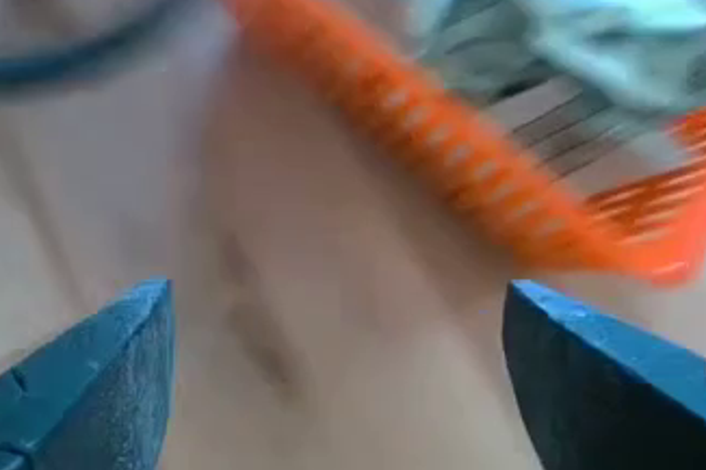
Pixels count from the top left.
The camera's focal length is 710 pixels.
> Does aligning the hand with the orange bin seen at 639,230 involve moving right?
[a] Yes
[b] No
[a] Yes
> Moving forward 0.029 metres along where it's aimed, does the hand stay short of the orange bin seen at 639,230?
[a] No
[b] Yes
[b] Yes
